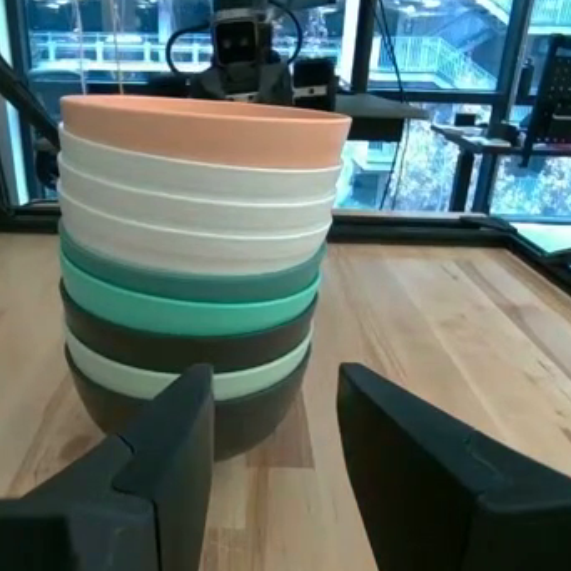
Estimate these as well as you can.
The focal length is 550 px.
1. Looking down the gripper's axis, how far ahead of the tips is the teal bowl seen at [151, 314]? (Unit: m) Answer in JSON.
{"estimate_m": 0.139}
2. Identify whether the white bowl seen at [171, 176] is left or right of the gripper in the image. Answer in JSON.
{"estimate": "left"}
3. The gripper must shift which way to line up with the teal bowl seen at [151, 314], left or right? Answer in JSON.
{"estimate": "left"}
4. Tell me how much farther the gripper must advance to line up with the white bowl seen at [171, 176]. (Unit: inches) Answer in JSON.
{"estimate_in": 5.3}
